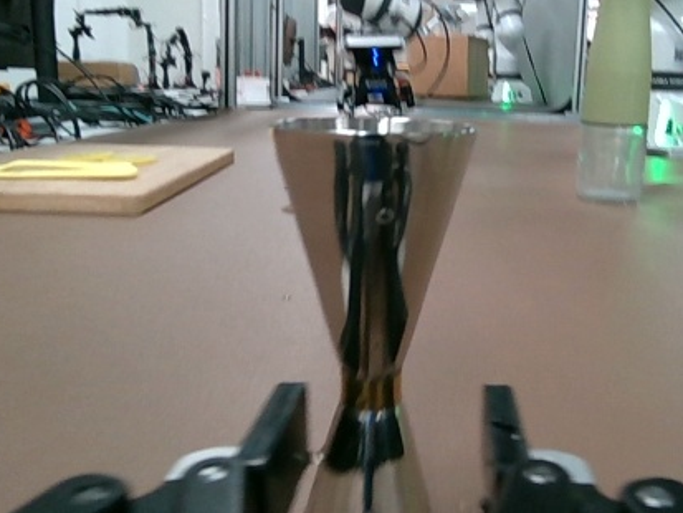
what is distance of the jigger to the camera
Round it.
About 11cm
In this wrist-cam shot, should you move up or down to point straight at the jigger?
Up
